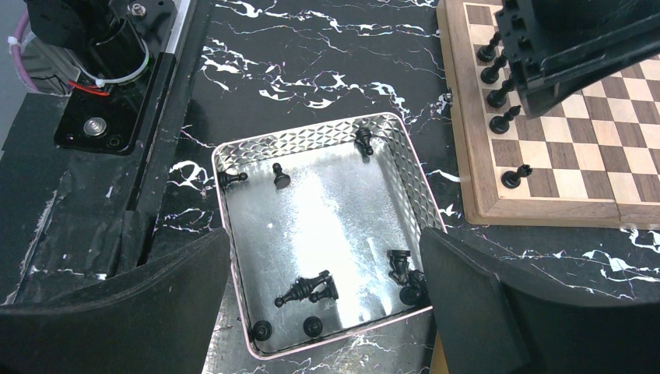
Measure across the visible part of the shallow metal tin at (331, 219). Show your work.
Actual span ≈ 18.2 cm
Edge pixels: (312, 125), (355, 332)
Apparent span = √((355 - 312)² + (332 - 125)²) = 211 px
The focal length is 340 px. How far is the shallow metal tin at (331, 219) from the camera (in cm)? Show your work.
Depth = focal length × actual span / apparent span = 340 × 18.2 / 211 = 29.3 cm
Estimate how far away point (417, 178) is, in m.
0.306
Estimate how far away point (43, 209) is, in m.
0.295
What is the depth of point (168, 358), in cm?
8.9
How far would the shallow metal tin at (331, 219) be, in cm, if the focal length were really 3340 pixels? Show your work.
Depth = focal length × actual span / apparent span = 3340 × 18.2 / 211 = 288.1 cm
